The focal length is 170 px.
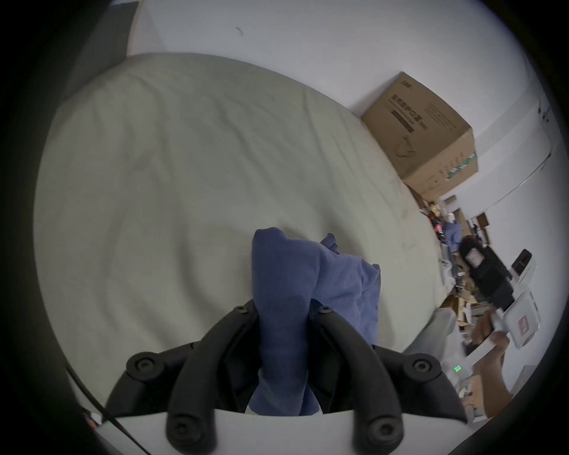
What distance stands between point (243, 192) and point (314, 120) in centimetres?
40.1

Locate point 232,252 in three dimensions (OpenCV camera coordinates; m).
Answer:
(-0.060, 0.028, 0.186)

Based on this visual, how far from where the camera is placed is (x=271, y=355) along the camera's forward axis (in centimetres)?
7.8

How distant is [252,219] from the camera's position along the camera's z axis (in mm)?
215

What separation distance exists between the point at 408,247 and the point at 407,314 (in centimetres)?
20.6

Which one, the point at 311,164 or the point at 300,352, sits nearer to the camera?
the point at 300,352

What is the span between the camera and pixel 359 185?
0.40m

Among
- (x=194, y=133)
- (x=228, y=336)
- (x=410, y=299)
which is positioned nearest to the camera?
(x=228, y=336)

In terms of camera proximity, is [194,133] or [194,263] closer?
[194,263]

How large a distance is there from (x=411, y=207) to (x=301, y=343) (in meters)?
0.76

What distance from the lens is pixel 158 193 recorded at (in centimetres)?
16.7

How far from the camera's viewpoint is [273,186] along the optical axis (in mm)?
255

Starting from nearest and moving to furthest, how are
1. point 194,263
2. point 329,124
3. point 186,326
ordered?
point 186,326, point 194,263, point 329,124

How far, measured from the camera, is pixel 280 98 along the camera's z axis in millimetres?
436

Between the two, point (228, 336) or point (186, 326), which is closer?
point (228, 336)

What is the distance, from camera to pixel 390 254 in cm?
34.3

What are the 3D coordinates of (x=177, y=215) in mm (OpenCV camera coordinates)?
(-125, -15, 170)

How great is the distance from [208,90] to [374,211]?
0.52 meters

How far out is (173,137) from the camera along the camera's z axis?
0.675 ft

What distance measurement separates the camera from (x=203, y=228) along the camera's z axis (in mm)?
180

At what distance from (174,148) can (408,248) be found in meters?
0.61

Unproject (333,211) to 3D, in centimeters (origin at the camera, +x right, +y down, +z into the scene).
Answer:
(8.9, -3.0, 29.8)

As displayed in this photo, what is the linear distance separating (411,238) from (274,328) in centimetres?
56.3
